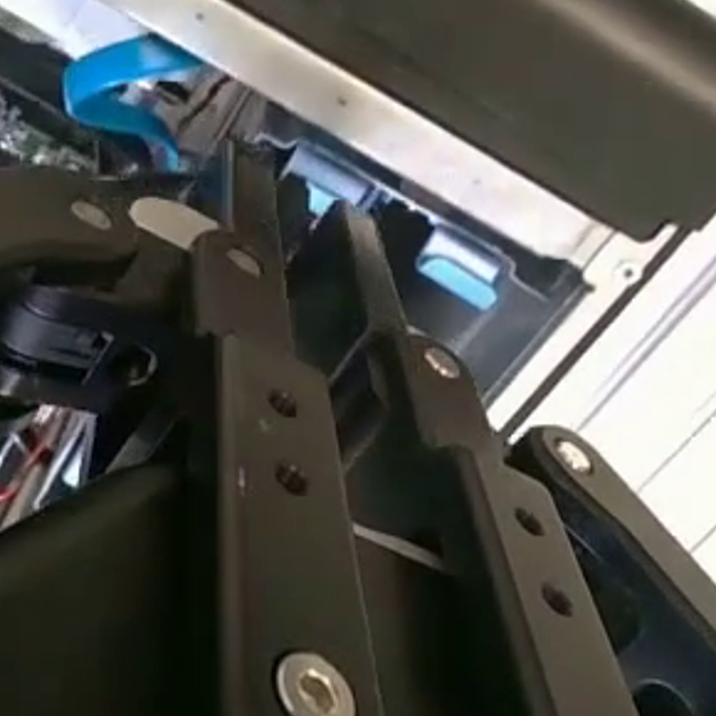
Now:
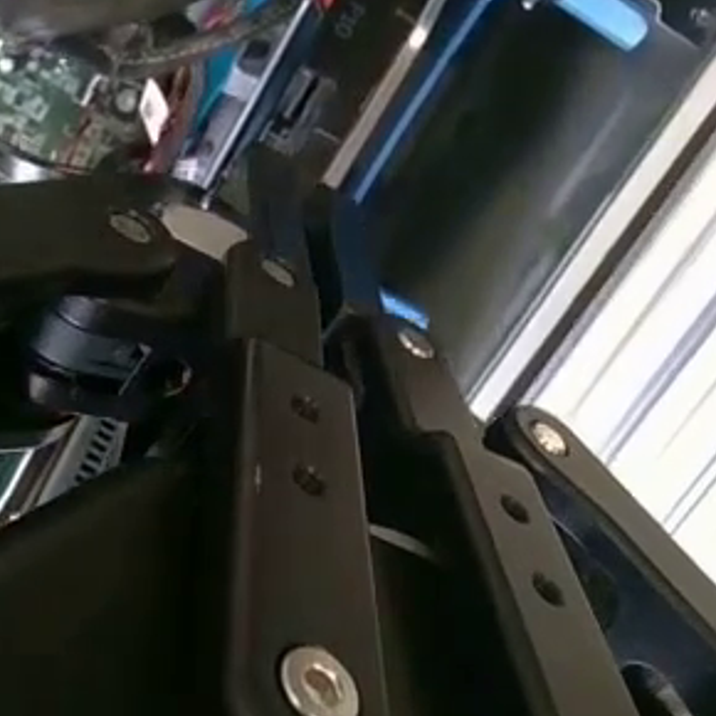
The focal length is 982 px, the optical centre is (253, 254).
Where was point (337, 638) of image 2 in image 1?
on the gripper
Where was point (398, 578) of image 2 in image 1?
on the gripper
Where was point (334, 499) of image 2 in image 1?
on the gripper
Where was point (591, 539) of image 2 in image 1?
on the gripper
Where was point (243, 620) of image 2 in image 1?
on the gripper
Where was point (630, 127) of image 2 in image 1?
[490, 349]
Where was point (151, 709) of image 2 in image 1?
on the gripper
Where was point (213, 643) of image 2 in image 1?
on the gripper
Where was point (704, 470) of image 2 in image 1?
hidden
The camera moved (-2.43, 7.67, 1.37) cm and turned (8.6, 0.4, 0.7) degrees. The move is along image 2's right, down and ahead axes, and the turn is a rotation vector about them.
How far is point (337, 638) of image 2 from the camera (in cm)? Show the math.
In image 1: it moves with the camera, so can't triangulate
Depth ≈ 7.0 cm
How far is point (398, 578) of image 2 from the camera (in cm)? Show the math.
In image 1: it moves with the camera, so can't triangulate
Depth ≈ 8.9 cm
